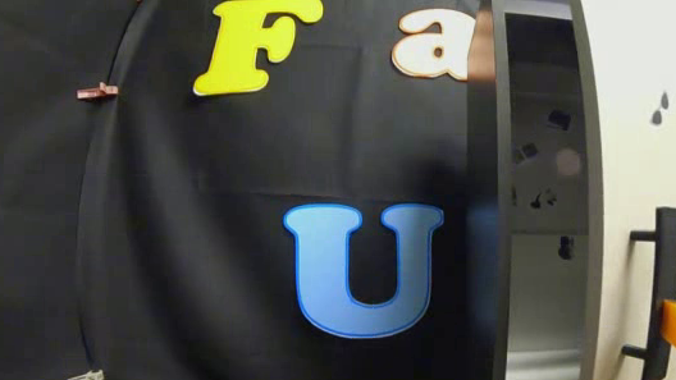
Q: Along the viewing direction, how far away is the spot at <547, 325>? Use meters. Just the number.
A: 0.635
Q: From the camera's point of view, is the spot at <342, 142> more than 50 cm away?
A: yes
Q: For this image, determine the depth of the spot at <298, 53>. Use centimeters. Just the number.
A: 89.1
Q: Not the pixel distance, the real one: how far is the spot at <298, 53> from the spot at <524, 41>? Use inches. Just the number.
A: 19.5
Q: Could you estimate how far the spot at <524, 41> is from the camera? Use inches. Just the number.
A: 23.1
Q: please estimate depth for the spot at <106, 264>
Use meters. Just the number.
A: 0.781
